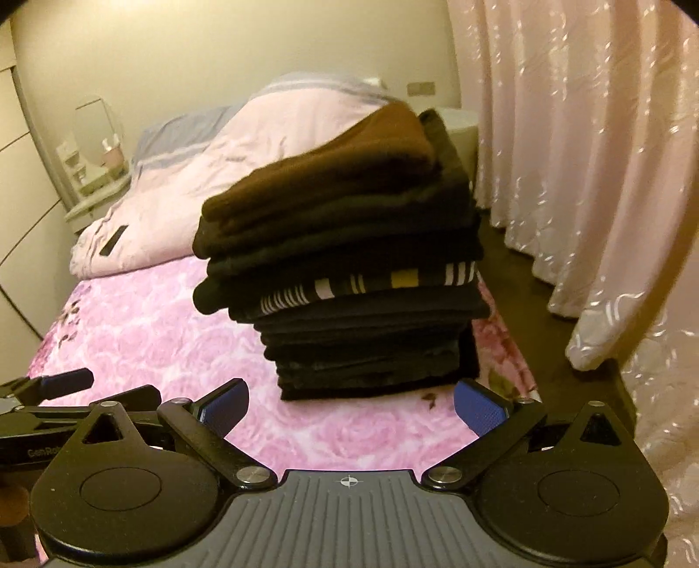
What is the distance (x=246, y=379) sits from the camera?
1.981 ft

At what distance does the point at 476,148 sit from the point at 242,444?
1723mm

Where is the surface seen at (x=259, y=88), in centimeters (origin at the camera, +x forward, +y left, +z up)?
(156.1, 49.2, 130.7)

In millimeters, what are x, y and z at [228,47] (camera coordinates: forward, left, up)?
(1352, 662, 1519)

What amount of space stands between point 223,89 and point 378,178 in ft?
6.154

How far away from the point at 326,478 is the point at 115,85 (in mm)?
2454

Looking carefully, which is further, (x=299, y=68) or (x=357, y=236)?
(x=299, y=68)

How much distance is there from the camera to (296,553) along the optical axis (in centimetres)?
3.9

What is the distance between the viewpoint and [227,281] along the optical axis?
15.34 inches

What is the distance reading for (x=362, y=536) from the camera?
0.142 ft

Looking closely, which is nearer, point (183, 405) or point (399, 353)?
point (183, 405)

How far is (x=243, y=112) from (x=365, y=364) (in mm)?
1189

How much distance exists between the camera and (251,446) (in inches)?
19.62

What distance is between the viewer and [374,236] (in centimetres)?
32.2

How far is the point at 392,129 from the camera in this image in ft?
1.145

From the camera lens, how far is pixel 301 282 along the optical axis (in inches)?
14.90

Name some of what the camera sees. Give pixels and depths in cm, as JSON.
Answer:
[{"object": "brown garment", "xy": [332, 175], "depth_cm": 29.2}, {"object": "pink curtain", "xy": [581, 153], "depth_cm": 75.6}, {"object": "striped garment", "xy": [371, 284], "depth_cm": 37.0}]

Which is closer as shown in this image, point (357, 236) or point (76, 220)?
point (357, 236)
